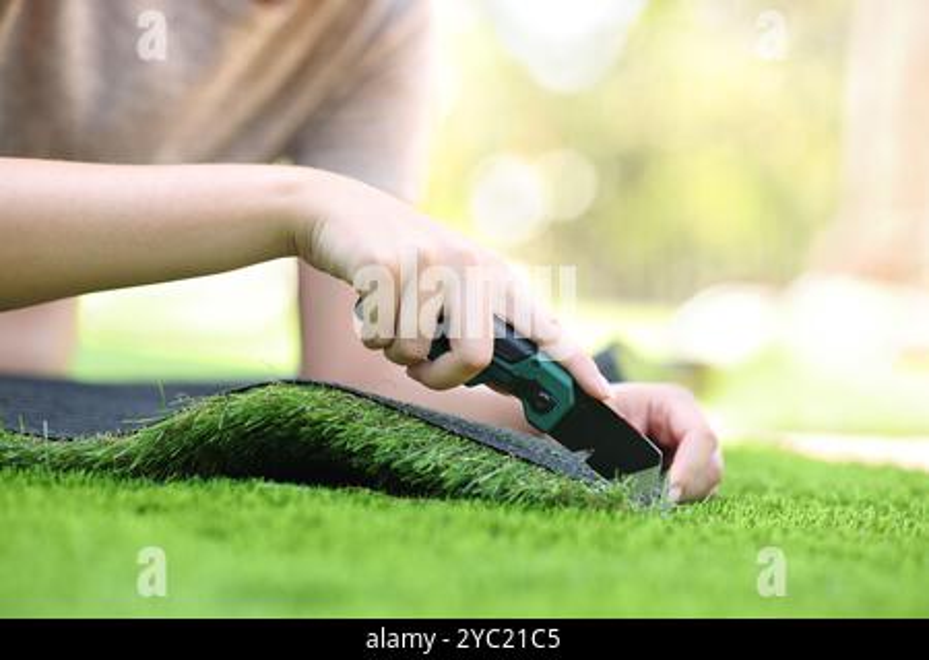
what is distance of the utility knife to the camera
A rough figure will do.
About 911 mm.
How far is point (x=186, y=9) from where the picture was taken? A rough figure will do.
About 1127 mm.
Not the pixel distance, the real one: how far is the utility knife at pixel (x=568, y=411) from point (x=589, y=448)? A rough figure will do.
About 37 mm.
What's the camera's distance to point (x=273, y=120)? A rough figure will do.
About 1261 mm.
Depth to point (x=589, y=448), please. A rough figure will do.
About 941 mm.
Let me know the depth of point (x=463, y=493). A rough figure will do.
About 898 mm.
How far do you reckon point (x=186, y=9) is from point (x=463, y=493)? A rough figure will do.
About 386 mm.
